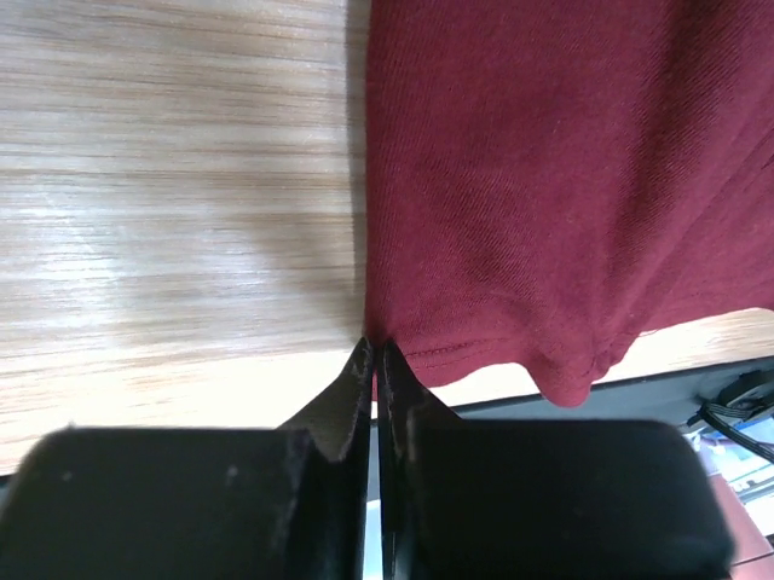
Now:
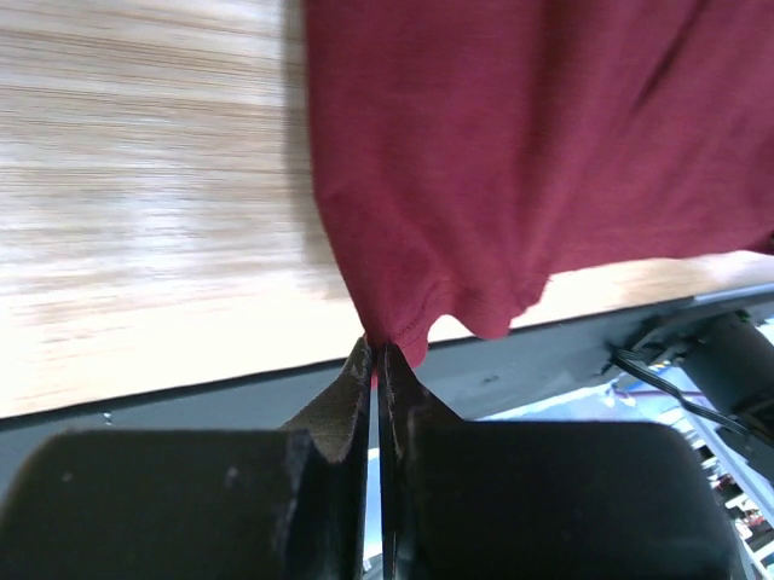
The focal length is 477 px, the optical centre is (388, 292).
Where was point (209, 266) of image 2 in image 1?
[280, 342]
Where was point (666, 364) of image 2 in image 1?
[766, 420]
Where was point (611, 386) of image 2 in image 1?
[698, 433]
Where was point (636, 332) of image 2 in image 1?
[732, 387]
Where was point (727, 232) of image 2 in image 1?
out of view
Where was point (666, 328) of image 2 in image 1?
[770, 384]
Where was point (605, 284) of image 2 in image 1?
[699, 343]
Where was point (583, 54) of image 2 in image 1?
[694, 143]
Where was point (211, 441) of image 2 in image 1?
on the gripper
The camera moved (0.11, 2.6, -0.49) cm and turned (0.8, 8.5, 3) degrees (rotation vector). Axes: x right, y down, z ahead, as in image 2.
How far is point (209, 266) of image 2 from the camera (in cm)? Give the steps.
Match in image 1: (280, 342)
Lens distortion: small
Corrected for the turn = (280, 342) rotated by (-0.8, -8.5, -3) degrees = (205, 359)
Disparity in y = 359 - 266 = 93 px
Pixels from centre = 359 - 292 = 67 px
Depth = (focal length × move down - pixels from centre × move ahead) / disparity = (477 × 2.6 - 67 × (-0.49)) / 93 = (1240.2 - (-32.83)) / 93 = 1273.03 / 93 = 13.7 cm
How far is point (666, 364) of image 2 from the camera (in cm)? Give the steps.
Match in image 1: (766, 420)
Lens distortion: small
Corrected for the turn = (766, 420) rotated by (-0.8, -8.5, -3) degrees = (669, 398)
Disparity in y = 398 - 364 = 34 px
Pixels from centre = 398 - 292 = 106 px
Depth = (focal length × move down - pixels from centre × move ahead) / disparity = (477 × 2.6 - 106 × (-0.49)) / 34 = (1240.2 - (-51.94)) / 34 = 1292.14 / 34 = 38.0 cm
